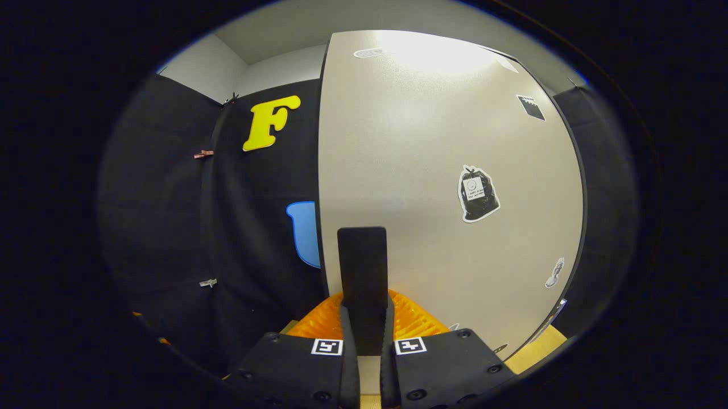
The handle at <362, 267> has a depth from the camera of 0.109 m.
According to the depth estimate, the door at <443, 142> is 0.138 m from the camera.
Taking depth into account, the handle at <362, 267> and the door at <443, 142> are 0.131 m apart.
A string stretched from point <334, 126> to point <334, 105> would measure 0.030 m.
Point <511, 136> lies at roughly 0.128 m from the camera.
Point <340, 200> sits 0.147 m from the camera.
